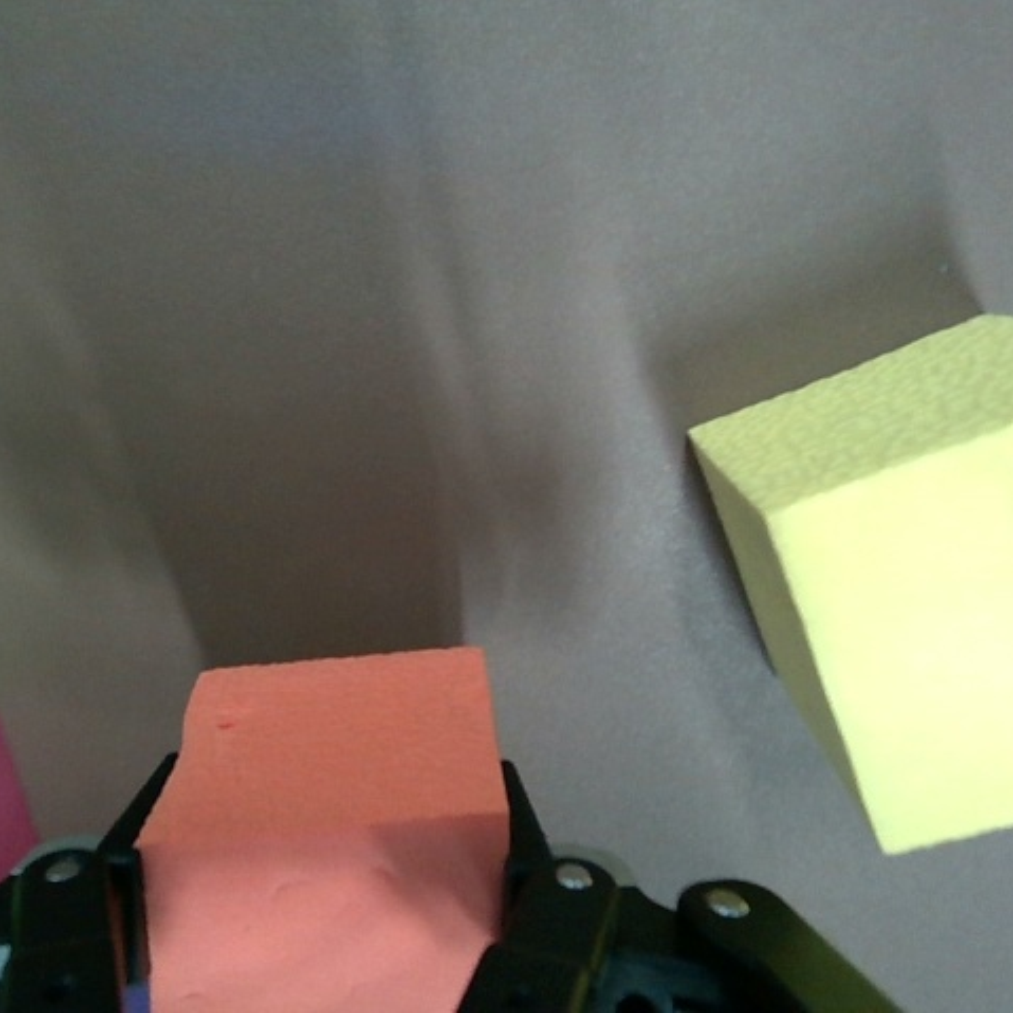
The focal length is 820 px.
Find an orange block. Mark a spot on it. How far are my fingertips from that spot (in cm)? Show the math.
Where the fingertips would meet: pixel (340, 824), depth ≈ 16.4 cm
Orange block: pixel (322, 844), depth ≈ 12.1 cm
Forward = object depth − fingertip depth = 12.1 − 16.4 = -4.3 cm
Right of the fingertips ≈ 0.0 cm
Down from the fingertips ≈ -1.3 cm
Straight-line distance = √(forward² + right² + down²) = √((-4.3)² + 0.0² + (-1.3)²) = 4.5 cm
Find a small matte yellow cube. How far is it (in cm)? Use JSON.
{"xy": [885, 493], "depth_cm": 11.3}
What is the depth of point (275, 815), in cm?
12.6
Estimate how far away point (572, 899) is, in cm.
10.9
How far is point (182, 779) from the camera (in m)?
0.14
